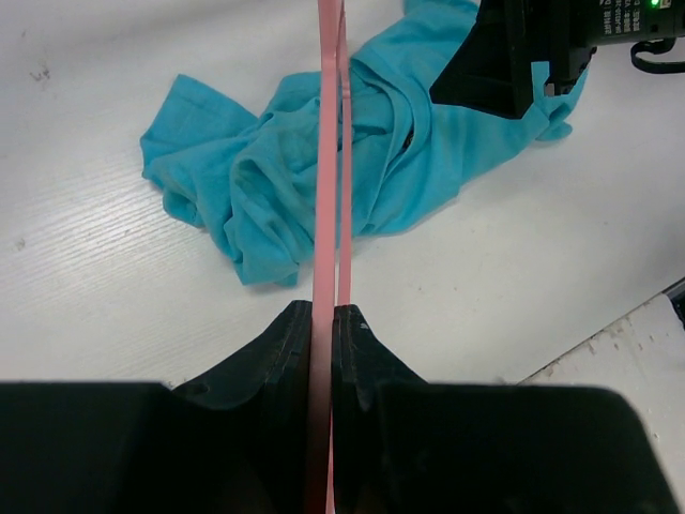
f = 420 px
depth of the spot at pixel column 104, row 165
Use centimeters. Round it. Looks like 33 centimeters.
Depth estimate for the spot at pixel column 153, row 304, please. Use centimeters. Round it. The camera is 33 centimeters from the spot at pixel column 153, row 304.
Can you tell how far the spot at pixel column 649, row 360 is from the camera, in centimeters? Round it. Somewhere near 43 centimeters.
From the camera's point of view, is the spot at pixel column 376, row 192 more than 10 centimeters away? Yes
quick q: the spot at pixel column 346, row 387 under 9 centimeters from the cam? Yes
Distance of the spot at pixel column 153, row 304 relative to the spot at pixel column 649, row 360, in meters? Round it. Approximately 0.48 meters.
